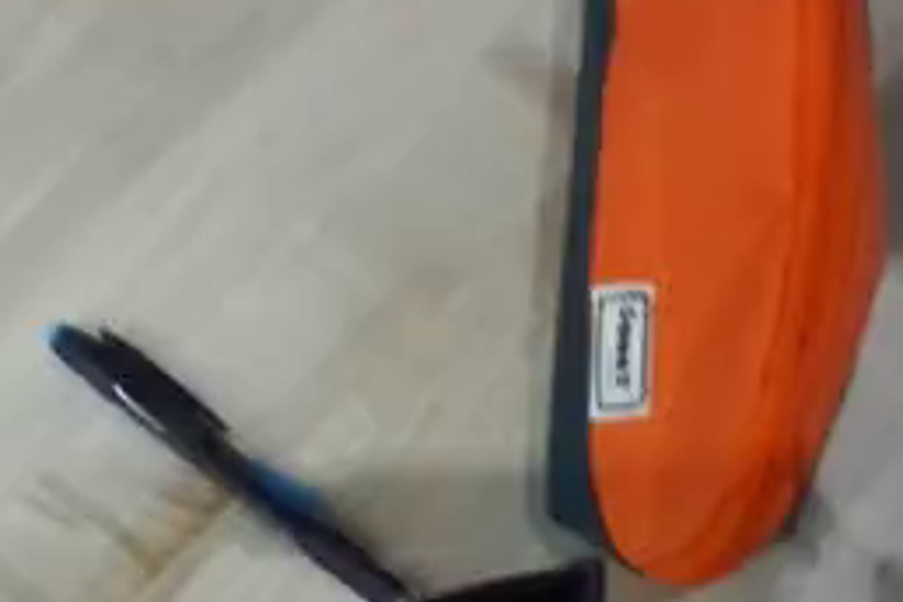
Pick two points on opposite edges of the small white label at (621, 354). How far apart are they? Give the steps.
Actual size ~ 3.6 cm
Endpoints: (621, 285), (621, 418)
Size in pixels = 418 - 285 = 133 px
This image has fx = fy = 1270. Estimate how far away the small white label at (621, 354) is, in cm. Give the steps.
Distance = focal length * actual size / size in pixels = 1270 * 3.6 / 133 = 34.4 cm
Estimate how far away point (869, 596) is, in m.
0.39
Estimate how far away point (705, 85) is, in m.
0.32
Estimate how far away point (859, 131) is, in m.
0.33
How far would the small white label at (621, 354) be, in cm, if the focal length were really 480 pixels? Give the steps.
Distance = focal length * actual size / size in pixels = 480 * 3.6 / 133 = 13.0 cm
